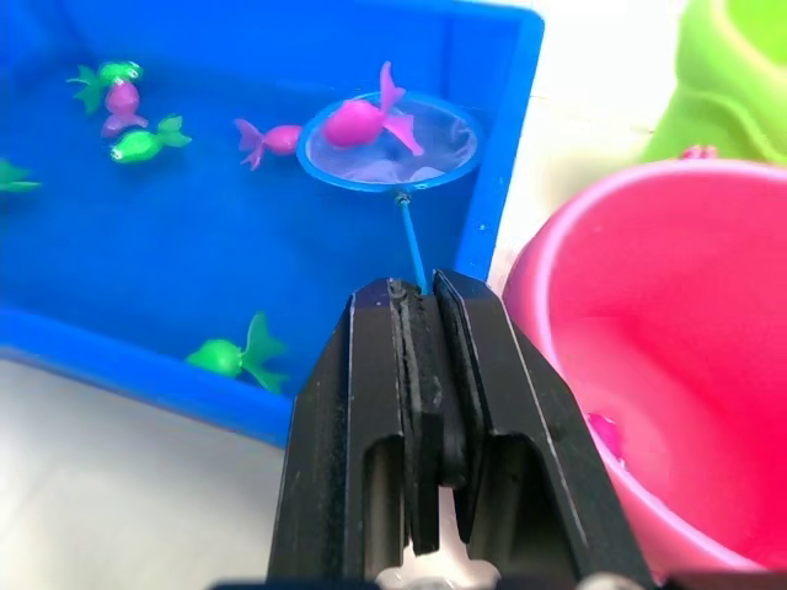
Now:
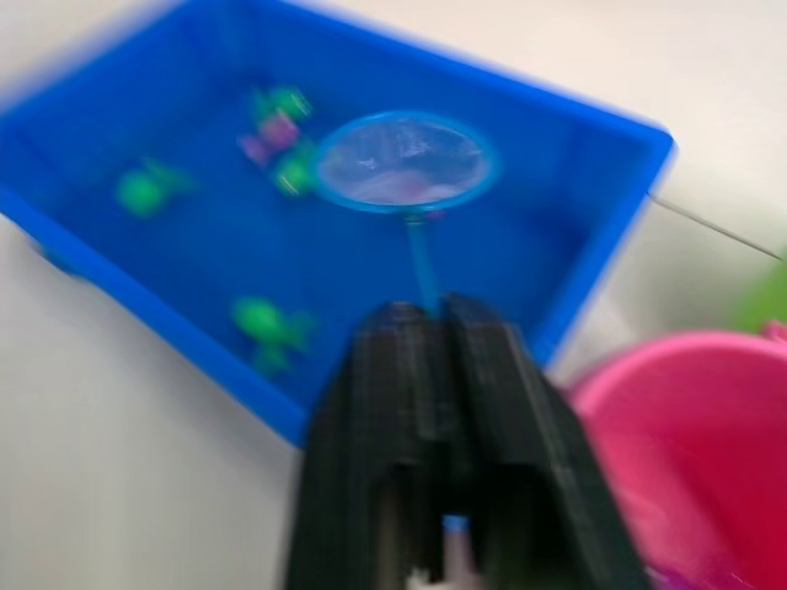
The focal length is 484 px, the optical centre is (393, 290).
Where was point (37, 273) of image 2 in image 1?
out of view
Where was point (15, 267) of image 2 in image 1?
out of view
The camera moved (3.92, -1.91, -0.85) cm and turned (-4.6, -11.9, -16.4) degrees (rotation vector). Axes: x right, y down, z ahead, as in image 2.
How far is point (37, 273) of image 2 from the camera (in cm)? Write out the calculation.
In image 1: out of view, so can't triangulate
Depth by eye ≈ 25.5 cm
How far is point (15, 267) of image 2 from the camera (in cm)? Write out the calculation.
In image 1: out of view, so can't triangulate
Depth by eye ≈ 25.7 cm
